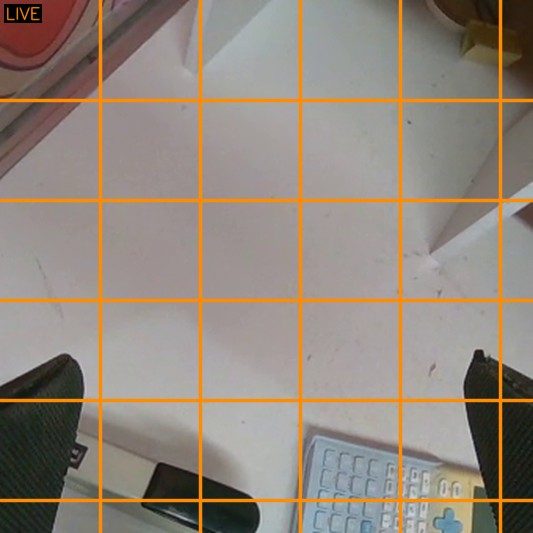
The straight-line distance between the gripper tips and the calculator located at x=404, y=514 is 11.7 inches.
